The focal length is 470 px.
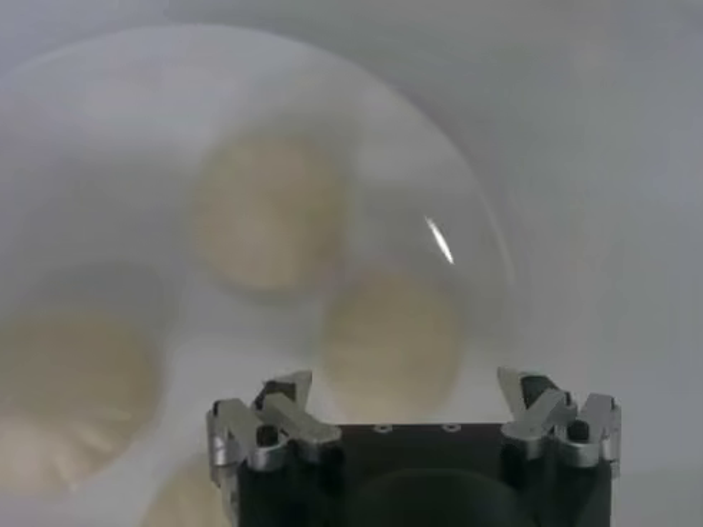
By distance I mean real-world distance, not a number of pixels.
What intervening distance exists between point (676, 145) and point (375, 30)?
245 mm

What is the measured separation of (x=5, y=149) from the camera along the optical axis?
228 millimetres

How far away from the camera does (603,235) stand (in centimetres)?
32.2

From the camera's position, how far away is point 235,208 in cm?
25.6

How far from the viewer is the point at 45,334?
0.764 ft

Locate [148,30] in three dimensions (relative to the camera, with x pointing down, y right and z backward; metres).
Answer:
(-0.114, -0.100, -0.240)

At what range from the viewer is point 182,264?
0.819 ft

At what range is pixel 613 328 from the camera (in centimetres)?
32.3

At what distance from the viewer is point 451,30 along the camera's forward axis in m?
0.295

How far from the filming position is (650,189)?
1.095ft

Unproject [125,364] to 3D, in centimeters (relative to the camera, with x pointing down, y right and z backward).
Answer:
(5.0, -11.2, -24.1)

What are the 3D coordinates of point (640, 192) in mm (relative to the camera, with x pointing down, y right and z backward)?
(-52, 213, -331)

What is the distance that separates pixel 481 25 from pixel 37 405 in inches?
12.92

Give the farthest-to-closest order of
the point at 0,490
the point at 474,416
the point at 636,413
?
the point at 636,413 > the point at 474,416 > the point at 0,490

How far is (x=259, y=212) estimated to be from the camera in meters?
0.259

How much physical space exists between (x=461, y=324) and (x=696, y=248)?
212mm

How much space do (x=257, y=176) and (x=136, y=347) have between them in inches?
4.19

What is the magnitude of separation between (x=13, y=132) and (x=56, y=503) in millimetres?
176

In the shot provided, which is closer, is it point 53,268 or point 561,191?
point 53,268

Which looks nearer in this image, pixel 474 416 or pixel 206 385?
pixel 206 385

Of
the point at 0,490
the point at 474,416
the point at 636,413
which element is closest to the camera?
the point at 0,490

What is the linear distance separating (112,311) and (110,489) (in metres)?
0.088
